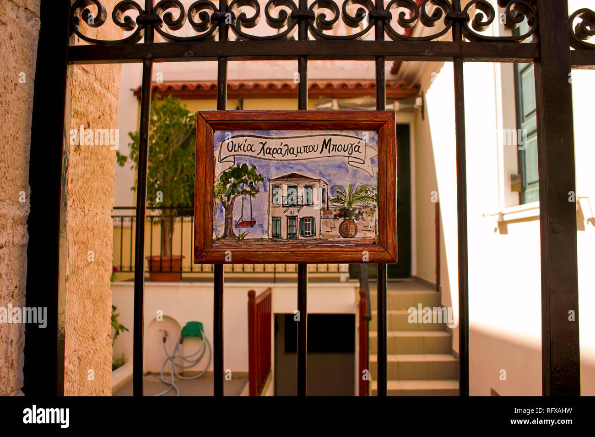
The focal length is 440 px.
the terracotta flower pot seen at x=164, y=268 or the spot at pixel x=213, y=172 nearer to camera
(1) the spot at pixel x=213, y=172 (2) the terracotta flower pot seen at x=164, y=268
(1) the spot at pixel x=213, y=172
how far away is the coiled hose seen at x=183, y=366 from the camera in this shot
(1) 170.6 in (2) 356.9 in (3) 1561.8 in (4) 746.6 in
(1) 170.6 in
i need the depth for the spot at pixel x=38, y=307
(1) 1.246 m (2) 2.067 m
(1) 1.246 m
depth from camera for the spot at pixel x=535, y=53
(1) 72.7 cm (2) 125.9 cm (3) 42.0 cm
(2) 125.9 cm
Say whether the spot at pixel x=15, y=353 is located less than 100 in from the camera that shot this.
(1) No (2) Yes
(2) Yes
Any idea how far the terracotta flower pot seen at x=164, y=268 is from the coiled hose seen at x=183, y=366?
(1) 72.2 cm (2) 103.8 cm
(2) 103.8 cm
